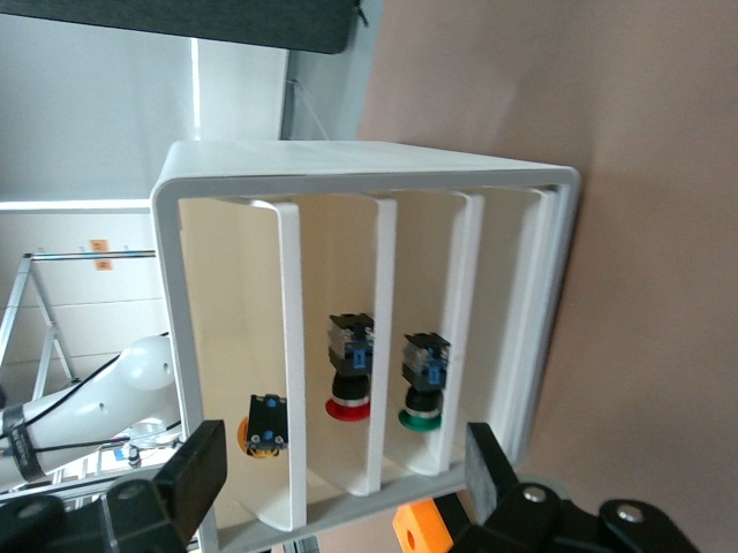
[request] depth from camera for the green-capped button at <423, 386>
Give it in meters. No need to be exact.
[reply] Roughly 0.36 meters
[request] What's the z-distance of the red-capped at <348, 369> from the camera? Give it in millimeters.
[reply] Roughly 330 millimeters
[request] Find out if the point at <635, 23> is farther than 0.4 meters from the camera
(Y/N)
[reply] N
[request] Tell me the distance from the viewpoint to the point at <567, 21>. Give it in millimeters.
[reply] Roughly 338 millimeters
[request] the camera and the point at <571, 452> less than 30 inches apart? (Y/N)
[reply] Y
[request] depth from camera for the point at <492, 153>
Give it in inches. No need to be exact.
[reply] Roughly 17 inches
